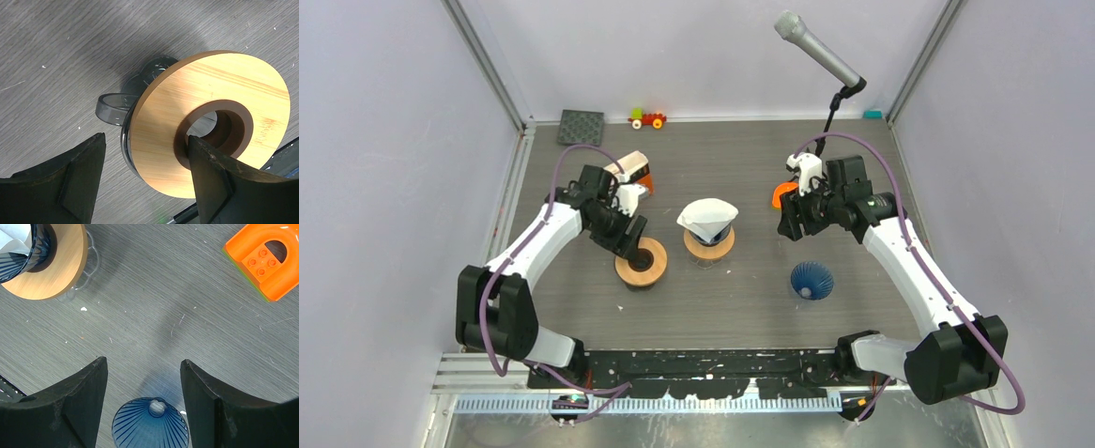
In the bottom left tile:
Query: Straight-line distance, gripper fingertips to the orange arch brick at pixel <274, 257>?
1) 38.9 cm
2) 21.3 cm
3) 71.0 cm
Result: 2)
